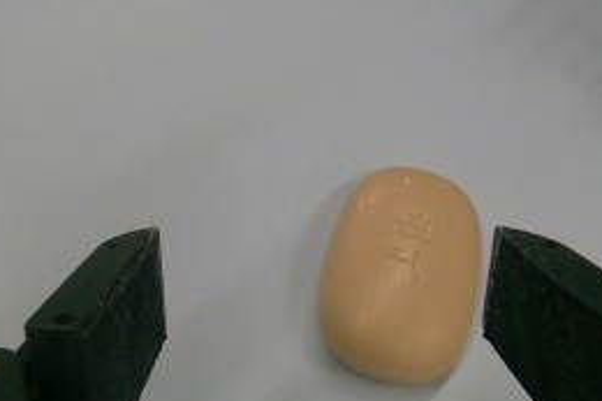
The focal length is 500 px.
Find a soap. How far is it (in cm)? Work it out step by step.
Location: (401, 279)
Edges: (327, 260), (477, 290)
Apparent span = √((477 − 327)² + (290 − 260)²) = 153 px
Actual span ≈ 5.6 cm
Depth = focal length × actual span / apparent span = 500 × 5.6 / 153 = 18.3 cm
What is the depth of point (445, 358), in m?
0.172
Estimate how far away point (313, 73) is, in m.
0.273
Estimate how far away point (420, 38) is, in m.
0.291
